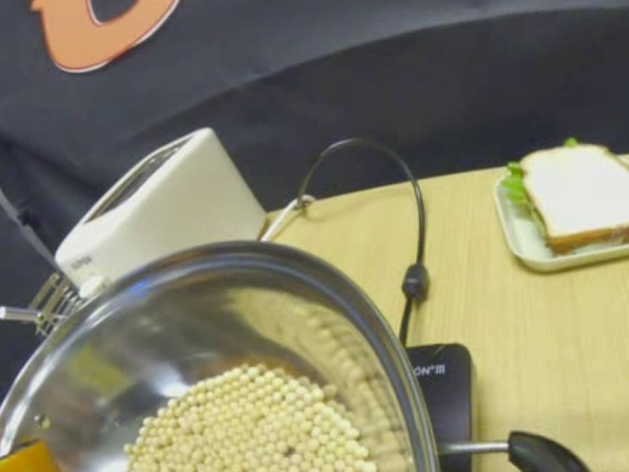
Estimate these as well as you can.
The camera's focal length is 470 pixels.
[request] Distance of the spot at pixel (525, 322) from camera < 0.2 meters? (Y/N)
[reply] N
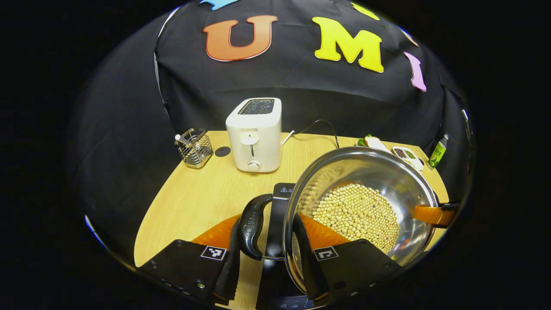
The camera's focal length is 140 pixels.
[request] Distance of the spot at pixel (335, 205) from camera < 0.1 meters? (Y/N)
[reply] N
